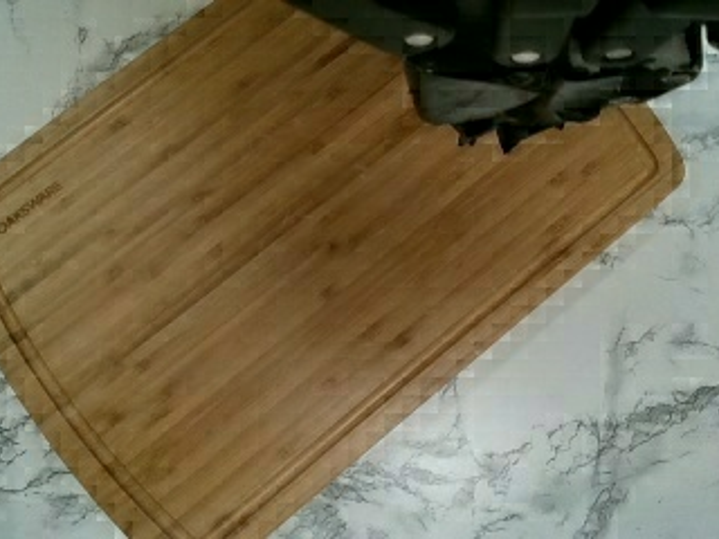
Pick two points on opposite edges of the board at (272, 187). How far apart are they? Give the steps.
Actual size ≈ 29.0 cm
Endpoints: (153, 47), (440, 384)
Size in the image = √((440 − 153)² + (384 − 47)²) = 443 px
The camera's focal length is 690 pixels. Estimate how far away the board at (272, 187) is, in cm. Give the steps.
Depth = focal length × actual size ÷ size in the image = 690 × 29.0 ÷ 443 = 45.2 cm
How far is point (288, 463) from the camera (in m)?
0.407
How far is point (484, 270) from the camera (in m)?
0.425
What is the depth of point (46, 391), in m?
0.421
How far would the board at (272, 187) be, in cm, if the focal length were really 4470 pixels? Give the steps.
Depth = focal length × actual size ÷ size in the image = 4470 × 29.0 ÷ 443 = 292.6 cm
